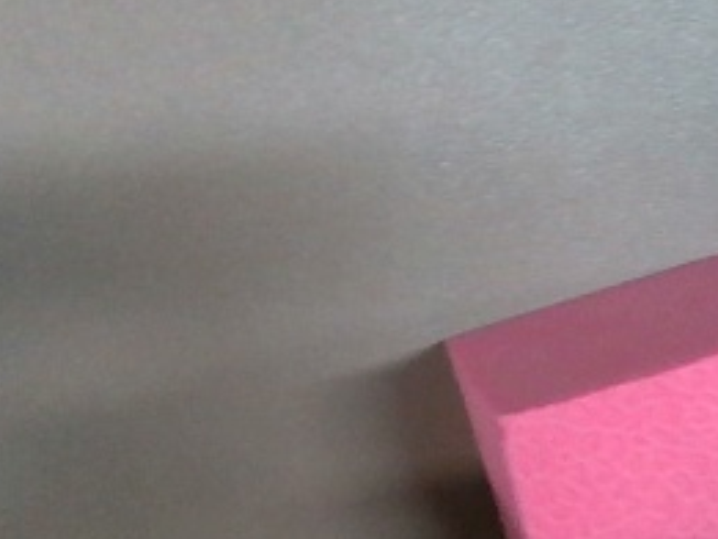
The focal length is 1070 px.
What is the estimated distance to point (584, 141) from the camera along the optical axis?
0.688 ft

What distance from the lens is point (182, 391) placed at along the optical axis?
0.213m

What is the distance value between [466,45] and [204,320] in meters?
0.073

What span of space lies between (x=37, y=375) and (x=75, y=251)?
2.7 cm

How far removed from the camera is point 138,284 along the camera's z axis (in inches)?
8.28

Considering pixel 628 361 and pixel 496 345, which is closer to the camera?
pixel 628 361

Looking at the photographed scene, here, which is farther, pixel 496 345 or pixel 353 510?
pixel 353 510

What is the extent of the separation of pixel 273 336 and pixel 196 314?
0.016 meters

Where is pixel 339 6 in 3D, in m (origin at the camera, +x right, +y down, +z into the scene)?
(-0.004, -0.049, 0.205)

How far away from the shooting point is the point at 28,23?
0.667 feet

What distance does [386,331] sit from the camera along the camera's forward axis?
213 mm

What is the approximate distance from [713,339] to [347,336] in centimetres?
7.4

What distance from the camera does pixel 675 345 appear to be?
16.8cm

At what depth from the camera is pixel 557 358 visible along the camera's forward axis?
0.588 feet

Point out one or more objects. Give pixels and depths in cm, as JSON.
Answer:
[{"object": "red block", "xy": [705, 526], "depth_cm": 16.1}]

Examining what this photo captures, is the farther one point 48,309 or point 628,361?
point 48,309

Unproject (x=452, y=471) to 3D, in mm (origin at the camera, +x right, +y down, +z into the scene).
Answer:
(19, 42, 217)

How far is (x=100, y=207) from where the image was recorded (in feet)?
0.683
